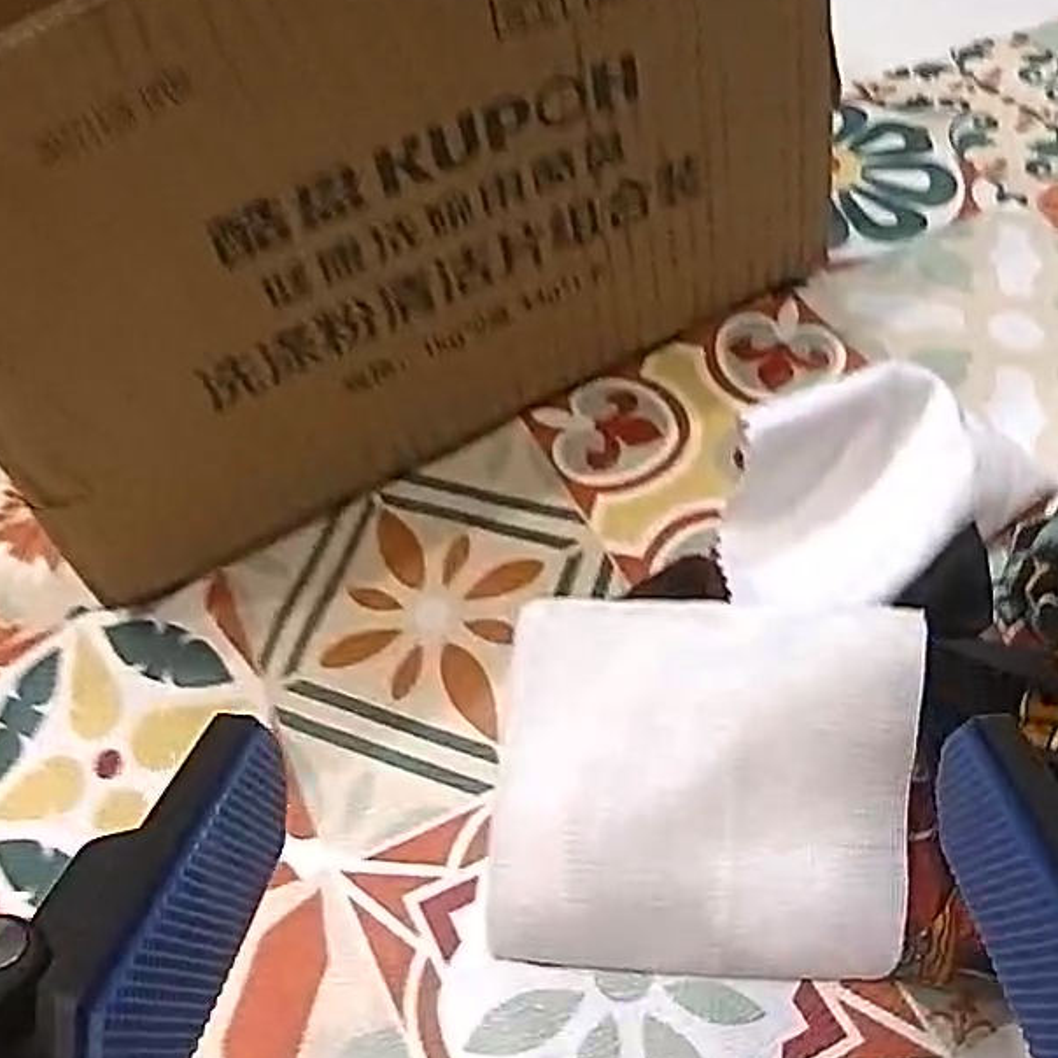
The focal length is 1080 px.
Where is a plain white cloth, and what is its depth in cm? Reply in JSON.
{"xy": [706, 773], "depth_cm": 19.5}
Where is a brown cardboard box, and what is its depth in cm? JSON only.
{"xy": [268, 156], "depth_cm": 20.3}
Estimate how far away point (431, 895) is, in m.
0.21
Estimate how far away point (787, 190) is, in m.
0.29
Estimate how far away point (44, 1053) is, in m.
0.06
